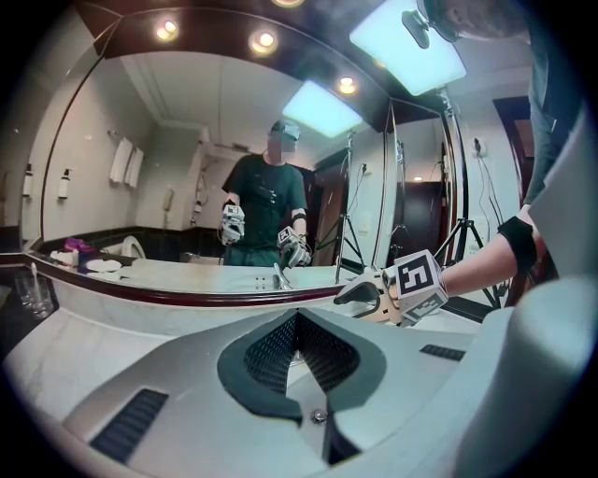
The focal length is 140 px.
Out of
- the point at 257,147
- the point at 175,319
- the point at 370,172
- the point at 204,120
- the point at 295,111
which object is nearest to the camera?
the point at 175,319

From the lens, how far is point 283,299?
0.356 meters

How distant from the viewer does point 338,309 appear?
0.468 metres

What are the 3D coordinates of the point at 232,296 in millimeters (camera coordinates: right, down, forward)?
(-151, 141, 302)

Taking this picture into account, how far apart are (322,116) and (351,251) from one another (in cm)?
97.9

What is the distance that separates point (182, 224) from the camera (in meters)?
1.348

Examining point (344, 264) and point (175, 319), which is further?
point (344, 264)

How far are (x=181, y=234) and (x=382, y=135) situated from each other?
2224 millimetres

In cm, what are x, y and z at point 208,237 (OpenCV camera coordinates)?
(-131.0, 0.8, 191.8)

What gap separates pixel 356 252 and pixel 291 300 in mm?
680

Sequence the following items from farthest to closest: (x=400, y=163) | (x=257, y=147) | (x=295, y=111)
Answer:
(x=257, y=147), (x=400, y=163), (x=295, y=111)

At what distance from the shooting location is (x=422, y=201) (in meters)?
0.696

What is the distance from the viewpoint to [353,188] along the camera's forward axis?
43.73 inches

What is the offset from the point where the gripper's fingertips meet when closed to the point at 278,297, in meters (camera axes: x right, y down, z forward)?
(-0.054, 0.105, 0.242)

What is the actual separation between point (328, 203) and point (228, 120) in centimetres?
162.0

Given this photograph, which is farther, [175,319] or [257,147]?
[257,147]

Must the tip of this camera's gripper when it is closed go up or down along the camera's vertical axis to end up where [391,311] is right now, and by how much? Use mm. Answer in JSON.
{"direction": "down", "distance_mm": 68}

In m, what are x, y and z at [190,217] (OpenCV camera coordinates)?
(-1.384, -0.262, 1.579)

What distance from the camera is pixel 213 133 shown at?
4.614 ft

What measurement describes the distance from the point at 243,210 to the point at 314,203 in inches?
52.97

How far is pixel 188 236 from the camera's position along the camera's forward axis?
160.5 centimetres

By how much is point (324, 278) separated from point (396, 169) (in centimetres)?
90.9

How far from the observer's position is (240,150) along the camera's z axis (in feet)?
5.958

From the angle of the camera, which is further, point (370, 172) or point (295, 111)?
point (370, 172)

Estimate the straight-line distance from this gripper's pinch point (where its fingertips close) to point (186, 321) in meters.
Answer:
0.337

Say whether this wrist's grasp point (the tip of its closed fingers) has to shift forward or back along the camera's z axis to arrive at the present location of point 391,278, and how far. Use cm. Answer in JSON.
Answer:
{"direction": "forward", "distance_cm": 9.1}

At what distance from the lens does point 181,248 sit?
1431 millimetres
